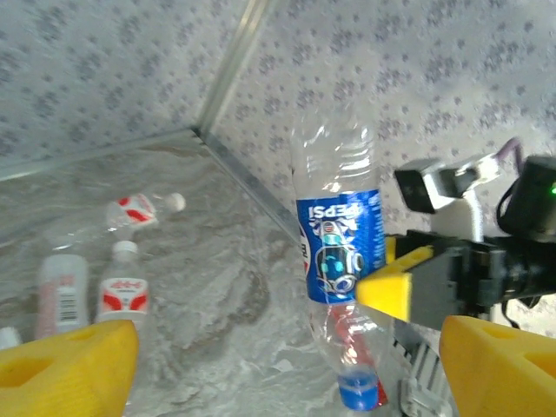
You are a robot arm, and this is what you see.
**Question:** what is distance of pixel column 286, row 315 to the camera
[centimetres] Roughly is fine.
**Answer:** Estimated at 61 cm.

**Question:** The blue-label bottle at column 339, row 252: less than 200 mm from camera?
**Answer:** No

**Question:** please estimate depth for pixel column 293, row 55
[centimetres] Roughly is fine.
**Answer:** The depth is 69 cm.

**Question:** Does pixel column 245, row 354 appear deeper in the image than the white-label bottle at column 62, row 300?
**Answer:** Yes

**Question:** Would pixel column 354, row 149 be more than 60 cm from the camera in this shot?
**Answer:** No

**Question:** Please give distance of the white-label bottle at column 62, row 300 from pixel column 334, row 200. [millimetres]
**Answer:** Roughly 357 mm in a straight line.

